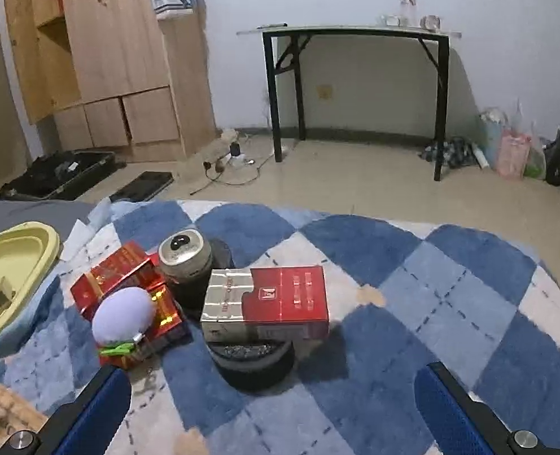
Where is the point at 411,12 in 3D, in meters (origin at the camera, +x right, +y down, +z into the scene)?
(0.558, -0.934, 1.216)

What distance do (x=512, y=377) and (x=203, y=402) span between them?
269 mm

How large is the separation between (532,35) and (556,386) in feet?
6.686

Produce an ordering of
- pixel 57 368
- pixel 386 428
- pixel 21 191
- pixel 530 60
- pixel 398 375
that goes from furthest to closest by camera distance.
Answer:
1. pixel 21 191
2. pixel 530 60
3. pixel 57 368
4. pixel 398 375
5. pixel 386 428

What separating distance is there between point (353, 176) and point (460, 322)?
1.423 m

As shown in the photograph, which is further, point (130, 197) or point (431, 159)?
point (431, 159)

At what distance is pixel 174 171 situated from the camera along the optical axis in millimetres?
1887

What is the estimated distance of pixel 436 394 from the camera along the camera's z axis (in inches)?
3.34

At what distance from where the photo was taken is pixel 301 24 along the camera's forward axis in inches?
69.95

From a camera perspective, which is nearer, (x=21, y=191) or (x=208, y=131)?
(x=21, y=191)

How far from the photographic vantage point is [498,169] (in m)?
1.633

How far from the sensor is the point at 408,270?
0.365m

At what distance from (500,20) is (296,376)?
2.069m

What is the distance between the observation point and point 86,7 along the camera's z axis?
1.548 metres

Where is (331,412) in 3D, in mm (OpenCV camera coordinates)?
(41, 144, 245)

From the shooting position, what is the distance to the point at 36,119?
187.4cm

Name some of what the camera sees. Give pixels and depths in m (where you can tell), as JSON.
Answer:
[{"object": "checked blanket", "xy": [324, 445], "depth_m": 0.223}, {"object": "can", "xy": [183, 256], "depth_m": 0.303}, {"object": "lilac ball", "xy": [123, 312], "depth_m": 0.295}, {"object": "black ring", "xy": [256, 364]}, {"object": "red-and-silver carton", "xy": [267, 303], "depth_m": 0.253}]

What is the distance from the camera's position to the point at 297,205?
1474 mm
